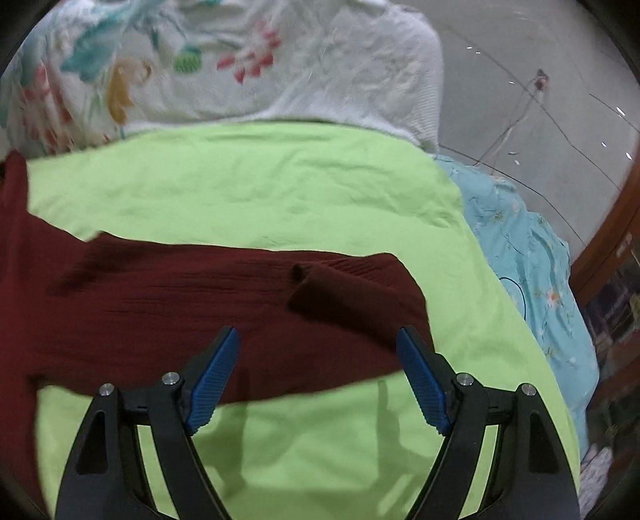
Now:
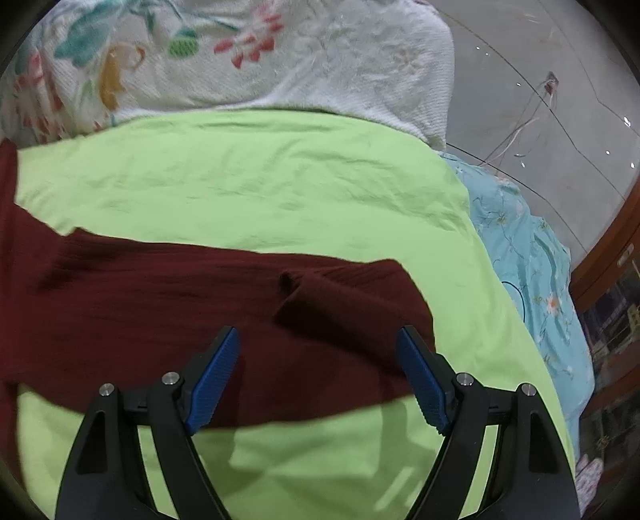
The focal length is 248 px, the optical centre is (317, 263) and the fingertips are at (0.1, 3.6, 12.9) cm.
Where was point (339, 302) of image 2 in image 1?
[343, 287]
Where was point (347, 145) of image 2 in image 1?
[345, 153]
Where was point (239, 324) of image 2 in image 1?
[255, 311]
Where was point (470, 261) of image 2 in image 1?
[464, 255]
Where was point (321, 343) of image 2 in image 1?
[328, 324]
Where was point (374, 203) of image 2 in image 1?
[372, 205]
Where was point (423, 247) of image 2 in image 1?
[417, 243]
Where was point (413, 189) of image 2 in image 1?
[408, 191]
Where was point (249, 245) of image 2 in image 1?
[261, 244]
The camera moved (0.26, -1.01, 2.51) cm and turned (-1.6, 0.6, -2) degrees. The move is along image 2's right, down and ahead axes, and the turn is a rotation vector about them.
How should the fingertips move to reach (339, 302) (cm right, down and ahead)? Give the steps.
In image 1: (343, 287)
Lens distortion: small
Corrected for the turn = (343, 287) rotated by (1.6, -0.6, 2) degrees = (340, 281)
Disparity in y = 281 - 302 = -21 px
Pixels from centre = 281 - 263 = 18 px
Depth = (focal length * move down - pixels from centre * move ahead) / disparity = (248 * (-1.01) - 18 * 2.51) / (-21) = (-250.48 - 45.18) / (-21) = -295.66 / (-21) = 14.1 cm
Right of the camera = (x - centre x) * depth / focal length = (339 - 317) * 14.1 / 248 = 1.3 cm
Down from the camera = (y - centre y) * depth / focal length = (302 - 263) * 14.1 / 248 = 2.2 cm
From the fingertips = (right, down, depth) - fingertips = (1.3, 2.2, 14.1) - (0.1, 3.6, 12.9) = (1.2, -1.4, 1.2) cm
Is that point where the fingertips would close? maybe
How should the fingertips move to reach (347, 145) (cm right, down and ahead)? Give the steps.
In image 1: (345, 153)
Lens distortion: small
Corrected for the turn = (345, 153) rotated by (1.6, -0.6, 2) degrees = (347, 146)
Disparity in y = 146 - 145 = 1 px, too small to triangulate
Depth by eye ≈ 30.5 cm
Right of the camera ≈ 4.0 cm
Down from the camera ≈ -15.9 cm
From the fingertips = (right, down, depth) - fingertips = (4.0, -15.9, 30.5) - (0.1, 3.6, 12.9) = (3.9, -19.5, 17.6) cm
Is that point where the fingertips would close? no
